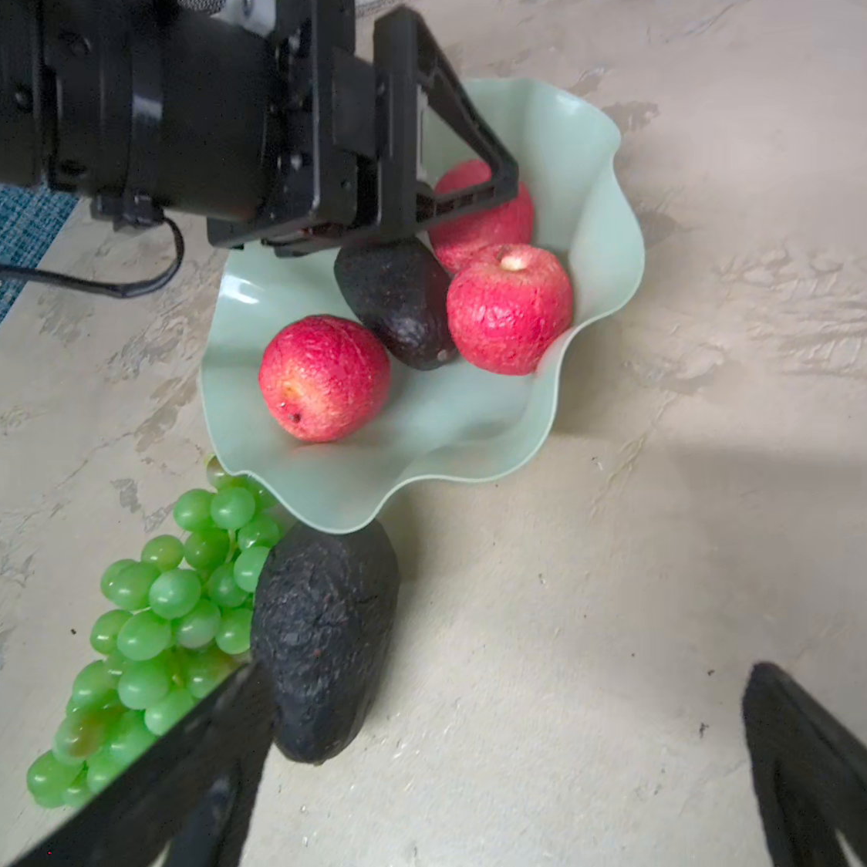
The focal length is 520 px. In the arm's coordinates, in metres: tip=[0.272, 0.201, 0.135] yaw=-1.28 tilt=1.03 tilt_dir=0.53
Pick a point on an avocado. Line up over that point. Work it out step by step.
Avocado: at (328, 581)
Going straight down, the gripper lands at: (624, 707)
Offset right in the image ≈ -0.096 m
Offset up in the image ≈ 0.040 m
Image right, in the arm's axes = (cos(yaw), sin(yaw)) = (cos(-1.28), sin(-1.28)) = (0.287, -0.958)
Image up, in the arm's axes = (-sin(yaw), cos(yaw)) = (0.958, 0.287)
Move = offset right × image right + offset up × image up = -0.096 × (0.287, -0.958) + 0.040 × (0.958, 0.287) = (0.011, 0.103) m
Target = tip + move = (0.272, 0.201) + (0.011, 0.103) = (0.283, 0.304) m
Length of the move = √(0.011² + 0.103²) = 0.104 m
Lined up already (within 0.02 m)? 0.104 ≥ 0.02, so no
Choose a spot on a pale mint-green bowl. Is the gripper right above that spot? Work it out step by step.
Pale mint-green bowl: at (462, 423)
Going straight down, the gripper lands at: (624, 707)
Offset right in the image ≈ -0.065 m
Offset up in the image ≈ 0.118 m
Image right, in the arm's axes = (cos(yaw), sin(yaw)) = (cos(-1.28), sin(-1.28)) = (0.287, -0.958)
Image up, in the arm's axes = (-sin(yaw), cos(yaw)) = (0.958, 0.287)
Move = offset right × image right + offset up × image up = -0.065 × (0.287, -0.958) + 0.118 × (0.958, 0.287) = (0.094, 0.096) m
Target = tip + move = (0.272, 0.201) + (0.094, 0.096) = (0.366, 0.297) m
Length of the move = √(0.094² + 0.096²) = 0.134 m
Lined up (within 0.02 m)? 0.134 ≥ 0.02, so no
